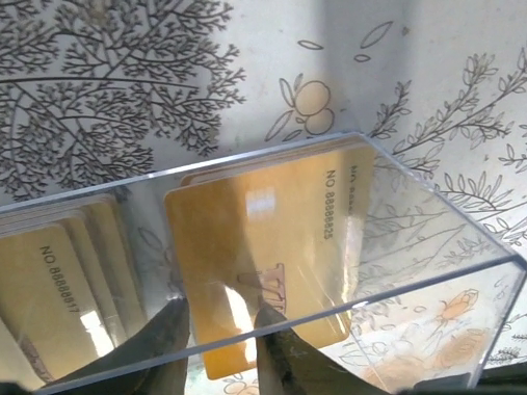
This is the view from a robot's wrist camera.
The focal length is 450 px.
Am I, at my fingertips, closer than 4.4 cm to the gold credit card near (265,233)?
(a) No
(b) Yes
(b) Yes
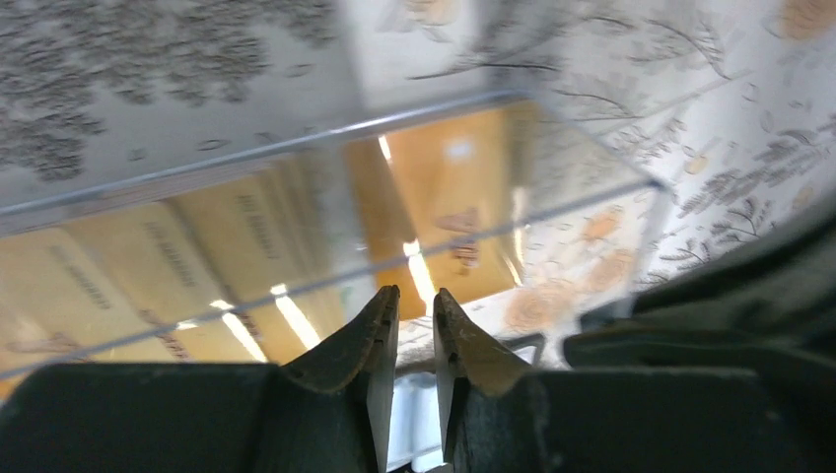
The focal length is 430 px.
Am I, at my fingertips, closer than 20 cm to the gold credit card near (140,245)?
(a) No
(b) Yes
(b) Yes
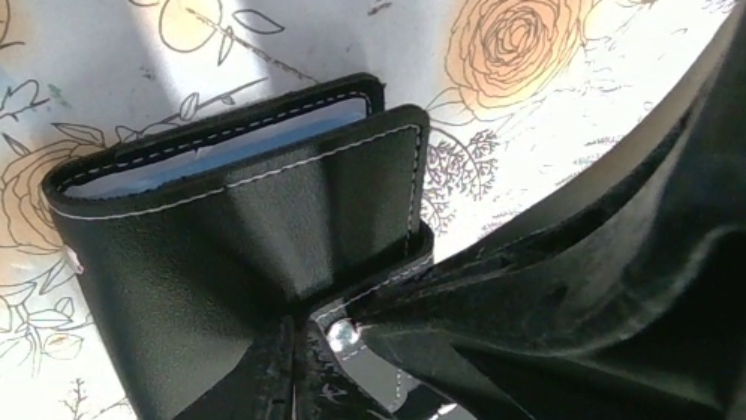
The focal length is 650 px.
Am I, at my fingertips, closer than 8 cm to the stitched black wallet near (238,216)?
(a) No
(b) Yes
(b) Yes
